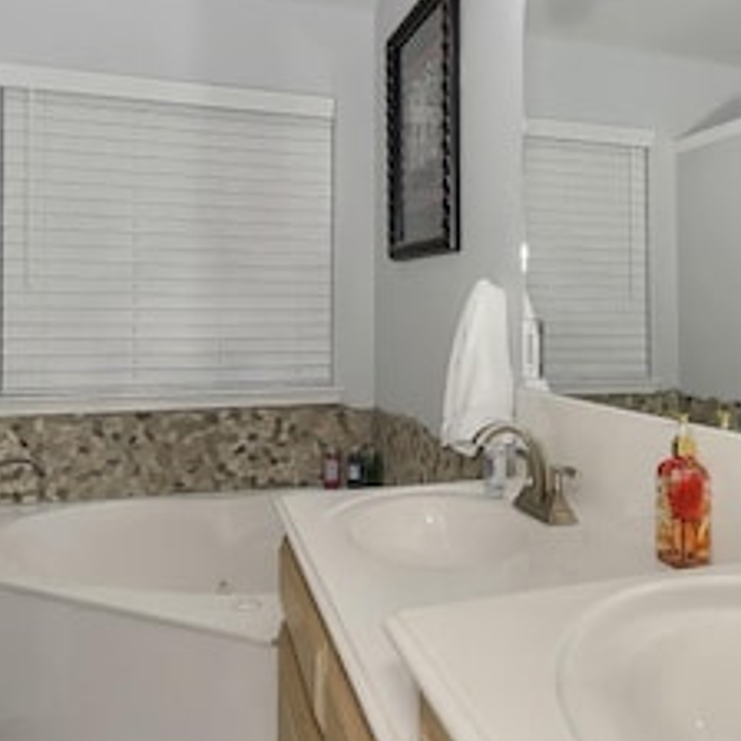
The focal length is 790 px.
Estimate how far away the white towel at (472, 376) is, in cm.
166.7
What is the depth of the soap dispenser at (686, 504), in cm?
104.4
